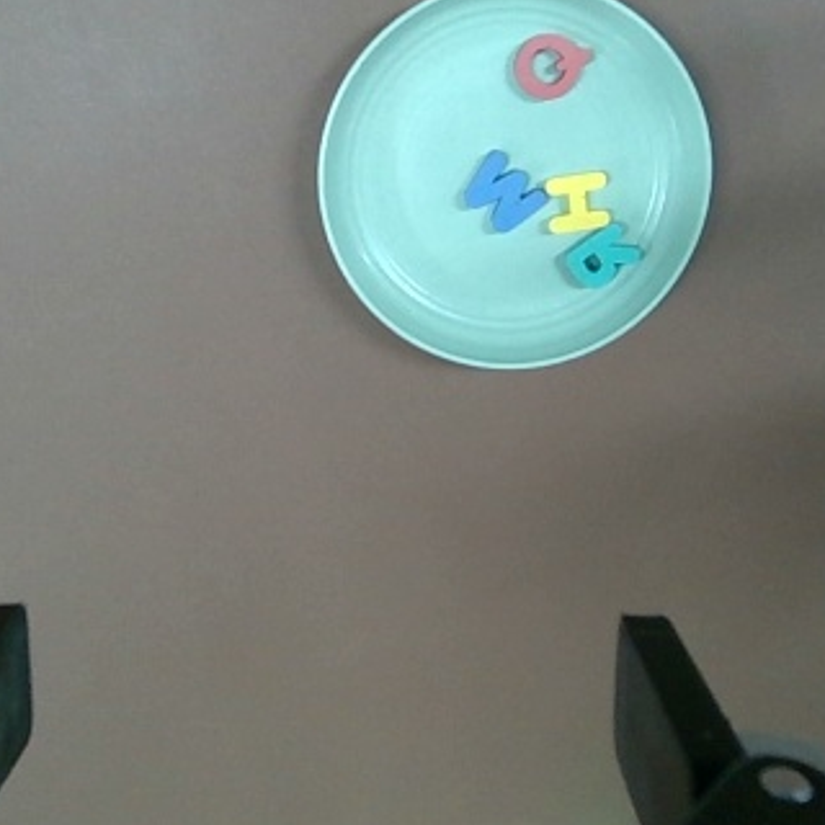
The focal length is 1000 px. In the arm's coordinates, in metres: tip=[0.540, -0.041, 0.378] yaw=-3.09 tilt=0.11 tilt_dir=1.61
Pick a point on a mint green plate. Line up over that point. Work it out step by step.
Mint green plate: at (426, 101)
Spot straight below the gripper: (368, 267)
Gap right in the picture ≈ 0.032 m
Gap up in the picture ≈ 0.084 m
Picture right, in the arm's axes = (cos(yaw), sin(yaw)) = (cos(-3.09), sin(-3.09)) = (-0.999, -0.052)
Picture up, in the arm's axes = (-sin(yaw), cos(yaw)) = (0.052, -0.999)
Move = gap right × picture right + gap up × picture up = 0.032 × (-0.999, -0.052) + 0.084 × (0.052, -0.999) = (-0.028, -0.086) m
Goal = tip + move = (0.540, -0.041) + (-0.028, -0.086) = (0.512, -0.127) m
Distance to move = √((-0.028)² + (-0.086)²) = 0.090 m
Already lined up (within 0.02 m)? 0.090 ≥ 0.02, so no
